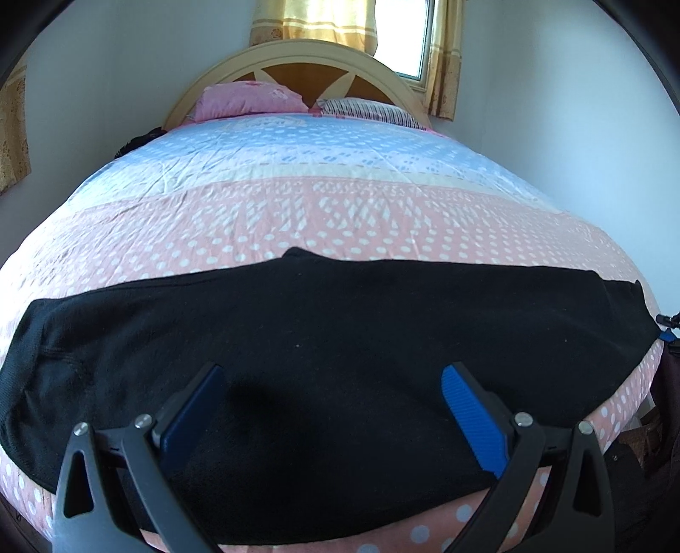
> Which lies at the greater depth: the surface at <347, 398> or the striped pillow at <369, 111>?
The striped pillow at <369, 111>
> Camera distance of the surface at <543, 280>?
18.7 cm
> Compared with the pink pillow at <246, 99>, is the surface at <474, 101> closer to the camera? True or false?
False
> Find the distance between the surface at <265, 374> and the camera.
11.9 cm
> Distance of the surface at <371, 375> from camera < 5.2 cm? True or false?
False
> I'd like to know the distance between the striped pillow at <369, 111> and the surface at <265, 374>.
159.1 cm
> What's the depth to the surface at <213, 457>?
8.5 cm
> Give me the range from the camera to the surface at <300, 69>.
123.1 cm
